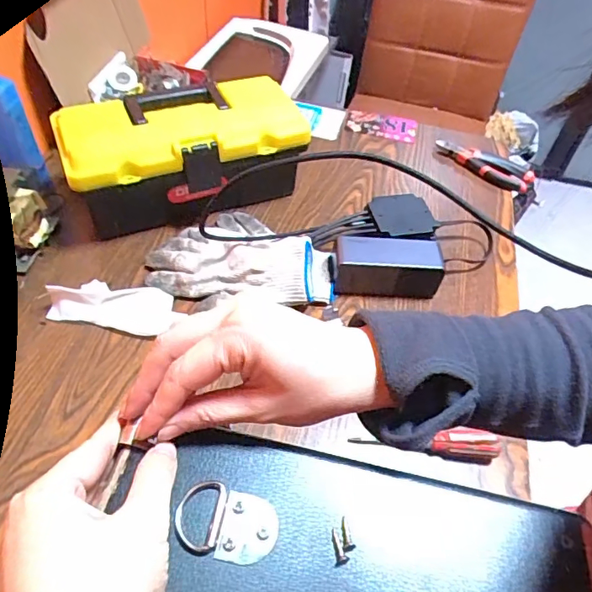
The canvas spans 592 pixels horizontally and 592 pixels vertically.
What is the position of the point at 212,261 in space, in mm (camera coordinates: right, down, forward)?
(-98, -40, 576)

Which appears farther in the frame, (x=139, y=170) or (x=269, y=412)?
(x=139, y=170)

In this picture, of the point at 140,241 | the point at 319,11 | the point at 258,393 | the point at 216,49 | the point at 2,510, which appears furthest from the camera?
the point at 319,11

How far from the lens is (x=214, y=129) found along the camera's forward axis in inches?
23.05

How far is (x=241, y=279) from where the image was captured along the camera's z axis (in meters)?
0.572

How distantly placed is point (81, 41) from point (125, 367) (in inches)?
23.38

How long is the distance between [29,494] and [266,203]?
53.0 centimetres

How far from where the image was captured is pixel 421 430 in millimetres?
236

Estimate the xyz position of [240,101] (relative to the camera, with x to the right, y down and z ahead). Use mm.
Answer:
(-69, -243, 615)

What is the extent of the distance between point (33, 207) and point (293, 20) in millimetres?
1413

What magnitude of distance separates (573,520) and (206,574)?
18.0 centimetres

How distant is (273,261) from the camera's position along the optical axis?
0.572 meters

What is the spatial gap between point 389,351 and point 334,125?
0.666 metres

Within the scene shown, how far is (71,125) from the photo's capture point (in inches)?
21.37

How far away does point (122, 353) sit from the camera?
0.517 m

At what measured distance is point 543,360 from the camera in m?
0.256

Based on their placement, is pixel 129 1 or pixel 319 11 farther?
pixel 319 11

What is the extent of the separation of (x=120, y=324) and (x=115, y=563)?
1.255 ft

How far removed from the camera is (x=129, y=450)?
0.240 metres

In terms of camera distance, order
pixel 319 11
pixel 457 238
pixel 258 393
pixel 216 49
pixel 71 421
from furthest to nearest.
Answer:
pixel 319 11 > pixel 216 49 > pixel 457 238 > pixel 71 421 > pixel 258 393

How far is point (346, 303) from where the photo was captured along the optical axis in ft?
1.917

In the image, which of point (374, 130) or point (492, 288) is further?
point (374, 130)

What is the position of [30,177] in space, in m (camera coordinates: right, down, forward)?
(-0.324, -0.145, 0.602)
